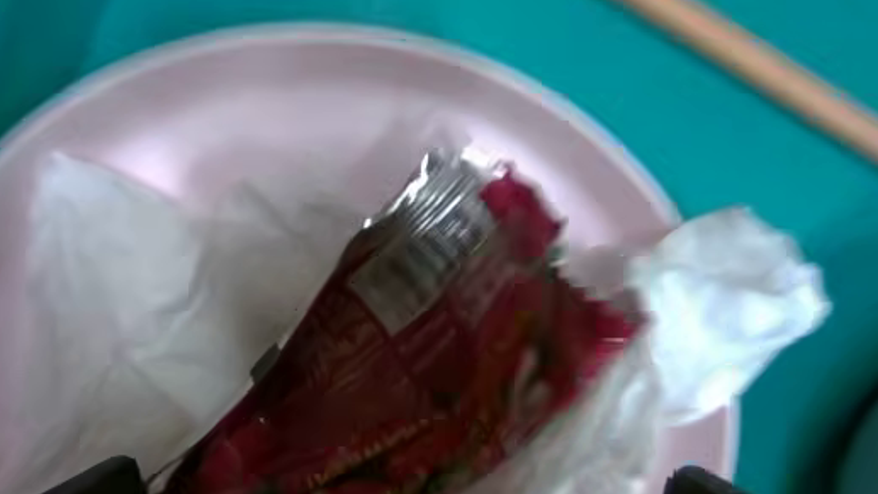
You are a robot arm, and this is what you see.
Distance from the claw tips to the plate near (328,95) is estimated at 7.9cm.
In the gripper's frame, the thin wooden chopstick's up/down displacement from the approach line is 7.4cm up.
For the fingertips to be even with the thin wooden chopstick, the arm must advance 7.5cm.
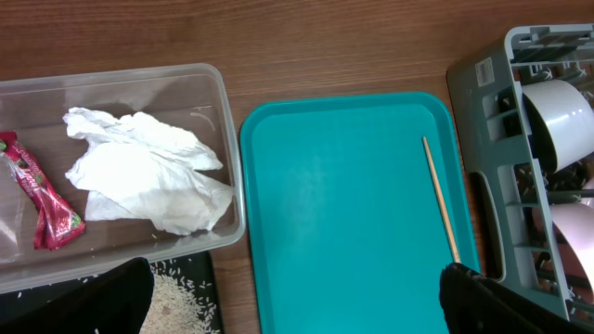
Distance from the claw tips to the red sauce packet is estimated at 35.6cm.
For the fingertips to be even with the thin wooden chopstick, the arm must advance 33.5cm.
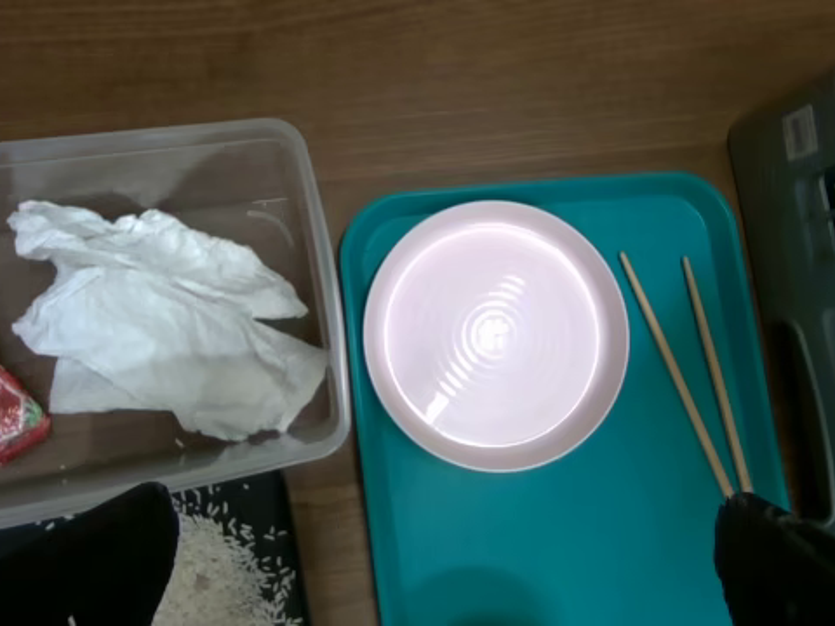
Distance from the claw tips to the plate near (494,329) is estimated at 31.2cm.
For the fingertips to be even with the red sauce packet, the arm must advance 20.0cm.
